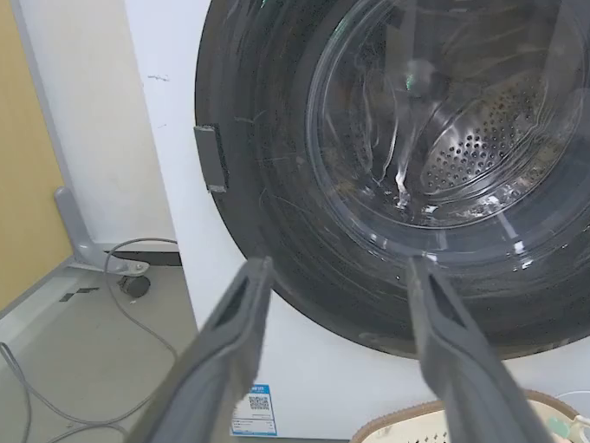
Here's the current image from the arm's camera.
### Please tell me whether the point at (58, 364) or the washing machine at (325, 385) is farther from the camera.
I'd go with the point at (58, 364).

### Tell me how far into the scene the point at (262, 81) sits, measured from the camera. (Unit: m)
Close to 0.382 m.

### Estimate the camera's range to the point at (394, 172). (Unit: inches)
The camera is 18.4 in from the point at (394, 172).

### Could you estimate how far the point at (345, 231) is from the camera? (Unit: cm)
Its depth is about 46.5 cm.

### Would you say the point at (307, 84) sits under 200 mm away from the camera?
Nope

